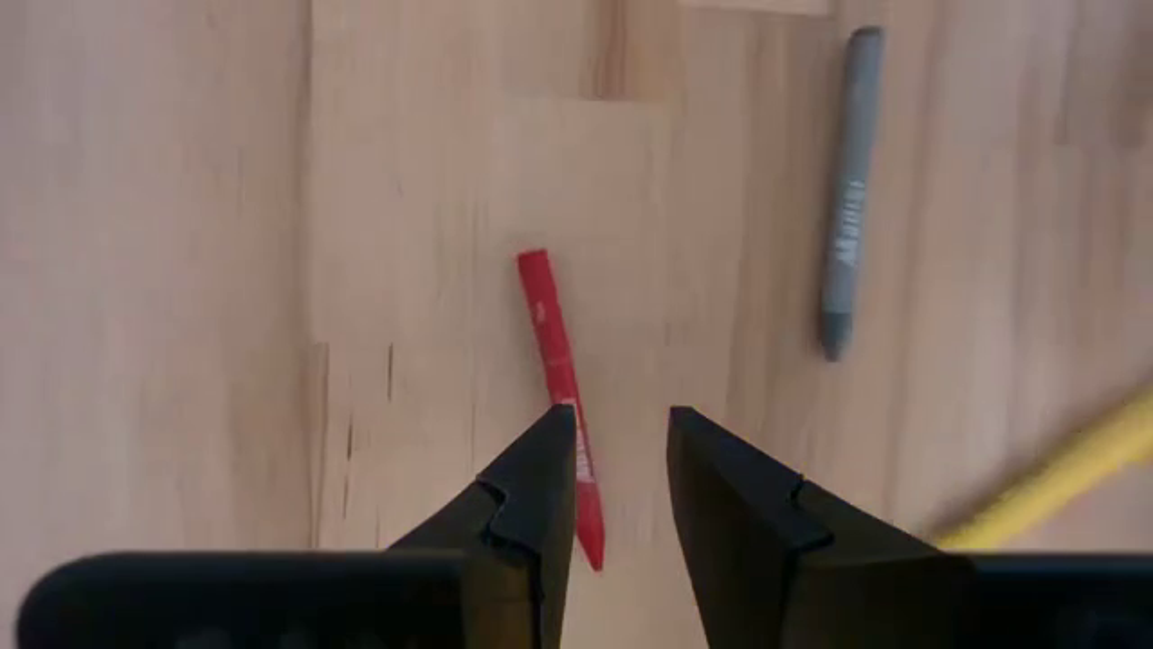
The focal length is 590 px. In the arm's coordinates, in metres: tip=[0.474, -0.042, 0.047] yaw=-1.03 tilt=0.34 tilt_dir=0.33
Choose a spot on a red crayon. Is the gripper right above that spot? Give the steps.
Red crayon: pixel (555, 348)
Where the gripper would land: (600, 393)
Error right in the picture ≈ -0.012 m
Error up in the picture ≈ 0.012 m
Picture right, in the arm's axes = (cos(yaw), sin(yaw)) = (cos(-1.03), sin(-1.03)) = (0.515, -0.857)
Picture up, in the arm's axes = (-sin(yaw), cos(yaw)) = (0.857, 0.515)
Move = error right · picture right + error up · picture up = -0.012 · (0.515, -0.857) + 0.012 · (0.857, 0.515) = (0.004, 0.016) m
Target = tip + move = (0.474, -0.042) + (0.004, 0.016) = (0.478, -0.026) m
Length of the move = √(0.004² + 0.016²) = 0.016 m
Lined up (within 0.02 m)? 0.016 < 0.02, so yes
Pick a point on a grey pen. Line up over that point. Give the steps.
Grey pen: pixel (847, 190)
Where the gripper would land: (600, 393)
Error right in the picture ≈ 0.067 m
Error up in the picture ≈ 0.055 m
Picture right, in the arm's axes = (cos(yaw), sin(yaw)) = (cos(-1.03), sin(-1.03)) = (0.515, -0.857)
Picture up, in the arm's axes = (-sin(yaw), cos(yaw)) = (0.857, 0.515)
Move = error right · picture right + error up · picture up = 0.067 · (0.515, -0.857) + 0.055 · (0.857, 0.515) = (0.082, -0.029) m
Target = tip + move = (0.474, -0.042) + (0.082, -0.029) = (0.556, -0.071) m
Length of the move = √(0.082² + (-0.029)²) = 0.087 m
Lined up before moving (within 0.02 m)? 0.087 ≥ 0.02, so no
